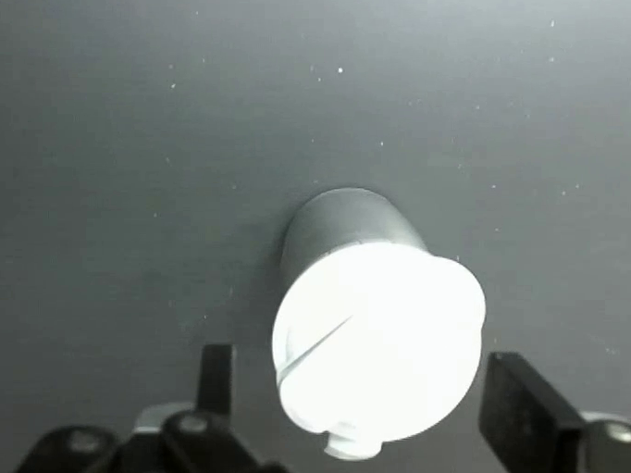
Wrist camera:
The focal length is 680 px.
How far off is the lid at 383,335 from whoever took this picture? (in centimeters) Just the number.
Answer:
28.6
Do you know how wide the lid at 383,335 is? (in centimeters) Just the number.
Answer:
9.0
